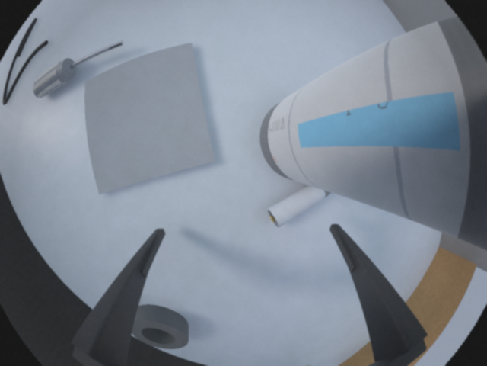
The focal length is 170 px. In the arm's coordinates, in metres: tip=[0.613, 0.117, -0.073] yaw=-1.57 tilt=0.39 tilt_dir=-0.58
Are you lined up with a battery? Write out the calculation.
Battery: at (296, 204)
Where the gripper would land: (240, 219)
Gap right in the image ≈ 0.033 m
Gap up in the image ≈ 0.011 m
Image right, in the arm's axes = (cos(yaw), sin(yaw)) = (cos(-1.57), sin(-1.57)) = (0.001, -1.000)
Image up, in the arm's axes = (-sin(yaw), cos(yaw)) = (1.000, 0.001)
Move = gap right × image right + gap up × image up = 0.033 × (0.001, -1.000) + 0.011 × (1.000, 0.001) = (0.011, -0.033) m
New position = tip + move = (0.613, 0.117) + (0.011, -0.033) = (0.624, 0.084) m
Distance to move = √(0.011² + (-0.033)²) = 0.035 m
Lined up (within 0.02 m)? 0.035 ≥ 0.02, so no
